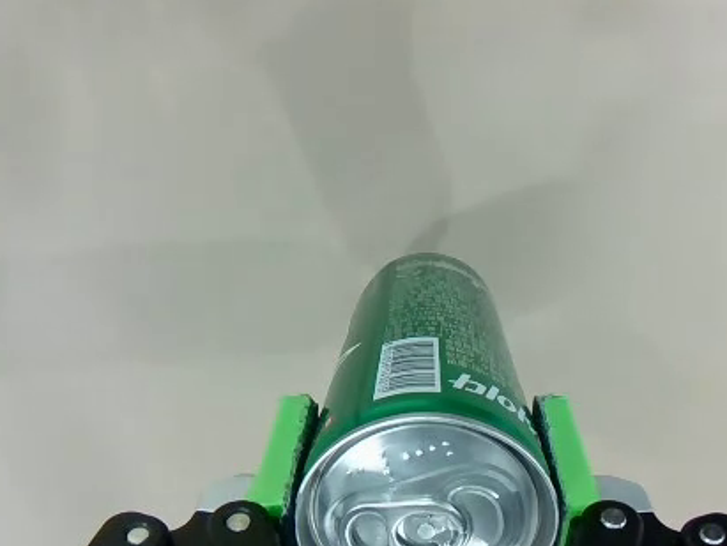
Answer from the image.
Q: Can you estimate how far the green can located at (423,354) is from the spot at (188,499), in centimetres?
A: 22.1 centimeters
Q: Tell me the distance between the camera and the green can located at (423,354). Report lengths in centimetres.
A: 13.2 centimeters
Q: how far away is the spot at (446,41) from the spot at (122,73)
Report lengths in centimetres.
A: 14.8 centimeters
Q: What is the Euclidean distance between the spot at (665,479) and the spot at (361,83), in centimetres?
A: 25.5 centimeters
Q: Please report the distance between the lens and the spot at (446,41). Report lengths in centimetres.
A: 26.8 centimeters
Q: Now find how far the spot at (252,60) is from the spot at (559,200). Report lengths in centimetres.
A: 15.2 centimeters
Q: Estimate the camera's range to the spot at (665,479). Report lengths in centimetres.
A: 30.1 centimeters
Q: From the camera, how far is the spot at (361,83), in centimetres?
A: 27.1 centimeters
